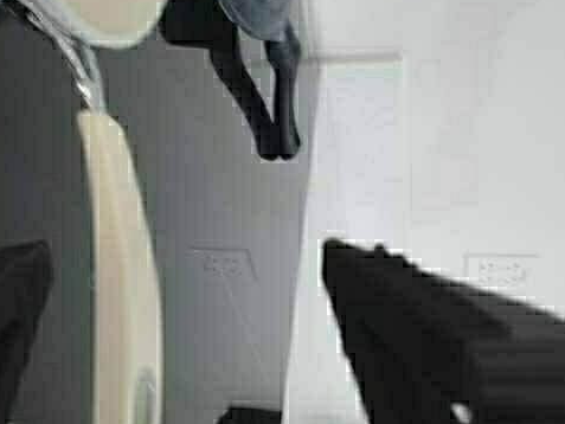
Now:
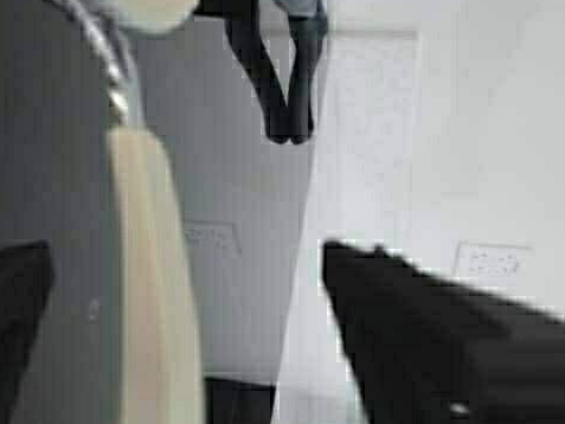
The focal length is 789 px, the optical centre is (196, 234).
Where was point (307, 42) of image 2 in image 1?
[285, 64]
